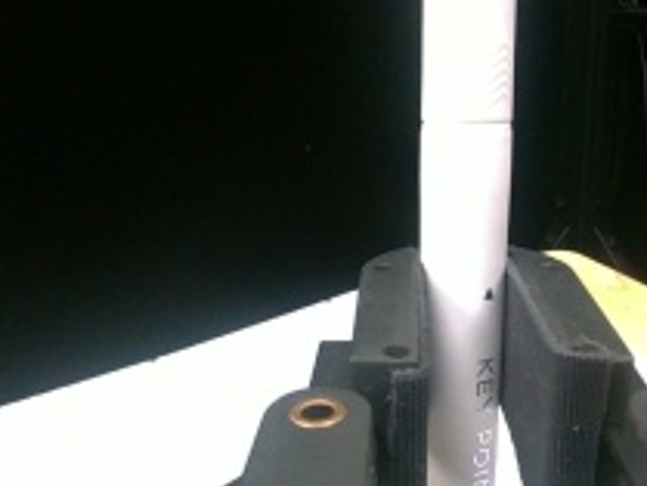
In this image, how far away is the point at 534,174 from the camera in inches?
52.11

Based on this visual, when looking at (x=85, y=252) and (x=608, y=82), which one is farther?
(x=608, y=82)

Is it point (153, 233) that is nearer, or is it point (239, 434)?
point (239, 434)

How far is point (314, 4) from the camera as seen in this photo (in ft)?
2.974

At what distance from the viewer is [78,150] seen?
2.644 feet

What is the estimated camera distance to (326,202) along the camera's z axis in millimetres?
1000

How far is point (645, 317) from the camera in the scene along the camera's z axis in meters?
0.459

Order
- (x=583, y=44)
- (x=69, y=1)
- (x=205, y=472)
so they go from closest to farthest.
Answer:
(x=205, y=472)
(x=69, y=1)
(x=583, y=44)

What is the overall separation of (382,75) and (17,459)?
760mm

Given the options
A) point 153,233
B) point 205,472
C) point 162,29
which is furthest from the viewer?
point 153,233

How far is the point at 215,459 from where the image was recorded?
13.91 inches

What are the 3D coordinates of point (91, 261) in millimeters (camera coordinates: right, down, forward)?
(-279, 23, 848)

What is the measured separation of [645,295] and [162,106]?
59.7 centimetres

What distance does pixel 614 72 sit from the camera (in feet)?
4.193

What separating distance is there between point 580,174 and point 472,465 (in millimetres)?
1333

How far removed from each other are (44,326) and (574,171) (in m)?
1.000

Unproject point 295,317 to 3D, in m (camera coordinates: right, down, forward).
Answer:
(-0.018, 0.053, 0.478)

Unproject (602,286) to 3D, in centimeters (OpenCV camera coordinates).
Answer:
(21.7, 3.4, 50.4)

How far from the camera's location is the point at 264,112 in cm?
91.0

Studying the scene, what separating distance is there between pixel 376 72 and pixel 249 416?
0.702m

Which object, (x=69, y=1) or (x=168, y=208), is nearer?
(x=69, y=1)

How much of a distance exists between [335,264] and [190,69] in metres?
0.362

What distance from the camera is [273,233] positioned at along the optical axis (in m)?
0.969
